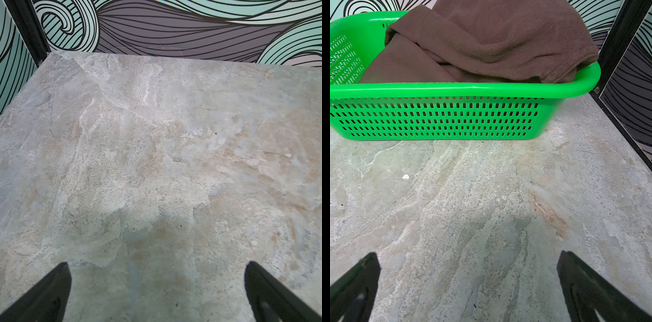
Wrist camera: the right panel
Before approaching the bright green perforated basket at 426,117, the arm must first move 4.6 cm left and 3.3 cm up.
Your fingertips get to the dark brown trousers at 482,42 if you move the hand 2.0 cm right, 10.7 cm up and 19.0 cm forward.
